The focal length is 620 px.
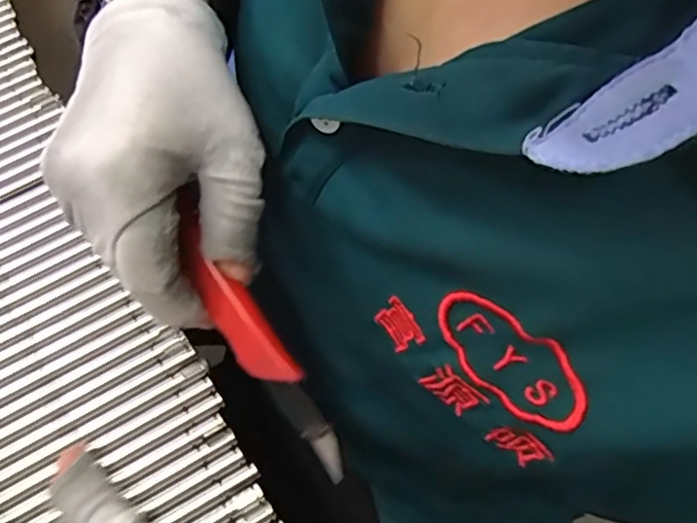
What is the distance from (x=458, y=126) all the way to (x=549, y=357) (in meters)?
0.07

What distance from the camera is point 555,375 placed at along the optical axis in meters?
0.19

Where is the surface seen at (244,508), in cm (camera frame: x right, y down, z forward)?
(-4.2, 9.8, 24.3)

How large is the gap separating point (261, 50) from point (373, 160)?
8.0 cm

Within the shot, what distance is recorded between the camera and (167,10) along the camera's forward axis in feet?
0.74

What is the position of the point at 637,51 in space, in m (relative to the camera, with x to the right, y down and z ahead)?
(0.057, -0.043, 0.140)

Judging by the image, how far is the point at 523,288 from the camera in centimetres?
17.6

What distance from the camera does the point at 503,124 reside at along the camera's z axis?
0.494 feet

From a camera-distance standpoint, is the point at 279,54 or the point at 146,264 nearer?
the point at 146,264

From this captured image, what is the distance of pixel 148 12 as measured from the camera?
0.22m

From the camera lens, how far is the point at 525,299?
0.18 m

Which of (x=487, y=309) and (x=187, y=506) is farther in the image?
(x=187, y=506)

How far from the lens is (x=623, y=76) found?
0.14m

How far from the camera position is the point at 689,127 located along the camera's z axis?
12.2 cm

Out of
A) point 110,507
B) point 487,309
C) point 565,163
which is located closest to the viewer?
point 565,163

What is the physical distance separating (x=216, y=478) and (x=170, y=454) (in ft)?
0.07

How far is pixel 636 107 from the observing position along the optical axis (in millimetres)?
133

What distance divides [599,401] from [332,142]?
0.357 ft

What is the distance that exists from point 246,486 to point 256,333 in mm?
66

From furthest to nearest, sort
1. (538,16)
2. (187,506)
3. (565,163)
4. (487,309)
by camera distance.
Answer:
(187,506)
(487,309)
(538,16)
(565,163)

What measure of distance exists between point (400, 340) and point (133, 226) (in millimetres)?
98

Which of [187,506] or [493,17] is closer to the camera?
[493,17]

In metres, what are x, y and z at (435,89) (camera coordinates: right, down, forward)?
(0.020, -0.042, 0.161)
